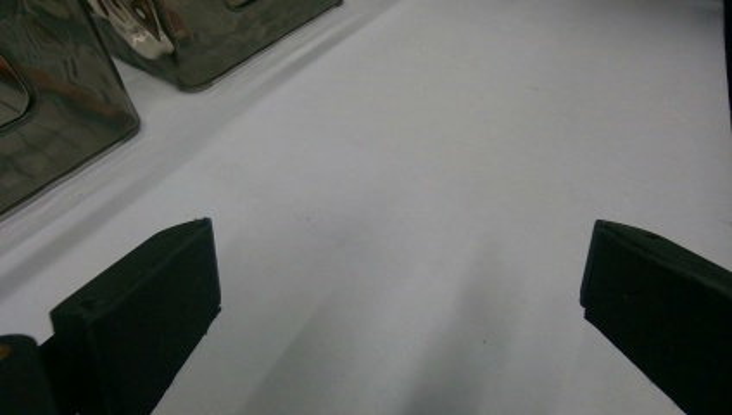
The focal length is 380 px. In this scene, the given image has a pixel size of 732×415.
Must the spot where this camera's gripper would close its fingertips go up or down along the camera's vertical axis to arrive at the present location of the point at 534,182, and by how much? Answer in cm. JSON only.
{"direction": "up", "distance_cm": 1.9}

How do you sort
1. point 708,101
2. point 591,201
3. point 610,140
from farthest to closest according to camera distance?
point 708,101 → point 610,140 → point 591,201

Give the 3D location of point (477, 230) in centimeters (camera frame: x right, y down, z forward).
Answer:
(4.7, 1.0, 15.8)

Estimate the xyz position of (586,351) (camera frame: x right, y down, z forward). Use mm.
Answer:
(76, 50, 129)

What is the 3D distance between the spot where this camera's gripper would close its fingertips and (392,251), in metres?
0.04

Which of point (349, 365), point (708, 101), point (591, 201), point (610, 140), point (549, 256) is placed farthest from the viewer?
point (708, 101)

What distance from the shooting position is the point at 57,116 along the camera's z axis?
5.70 inches

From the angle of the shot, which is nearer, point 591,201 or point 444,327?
point 444,327

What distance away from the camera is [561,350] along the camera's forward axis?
12.9cm

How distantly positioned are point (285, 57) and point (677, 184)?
22.2 centimetres

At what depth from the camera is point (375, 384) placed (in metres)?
0.12

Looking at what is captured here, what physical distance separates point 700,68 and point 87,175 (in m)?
0.37

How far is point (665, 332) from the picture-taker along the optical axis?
0.07 meters

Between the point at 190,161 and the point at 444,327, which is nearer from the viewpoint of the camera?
the point at 444,327

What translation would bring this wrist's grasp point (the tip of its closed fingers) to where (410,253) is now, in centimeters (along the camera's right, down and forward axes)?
(0.8, 1.1, 3.5)

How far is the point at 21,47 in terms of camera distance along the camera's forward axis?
0.413ft

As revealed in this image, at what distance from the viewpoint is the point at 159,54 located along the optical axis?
189 mm

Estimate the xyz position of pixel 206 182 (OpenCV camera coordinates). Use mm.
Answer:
(-69, -11, 162)

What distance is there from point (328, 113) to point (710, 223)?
0.19m

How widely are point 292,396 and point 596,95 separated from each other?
0.772 feet

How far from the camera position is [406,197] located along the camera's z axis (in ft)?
0.54

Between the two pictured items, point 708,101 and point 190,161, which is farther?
point 708,101

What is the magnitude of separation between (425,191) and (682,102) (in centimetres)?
18.9

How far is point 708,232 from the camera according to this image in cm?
16.7

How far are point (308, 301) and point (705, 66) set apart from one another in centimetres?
31.5

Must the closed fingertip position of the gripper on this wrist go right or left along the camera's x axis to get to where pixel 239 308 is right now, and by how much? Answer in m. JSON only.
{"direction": "left", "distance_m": 0.053}

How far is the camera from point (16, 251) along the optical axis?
5.33 inches
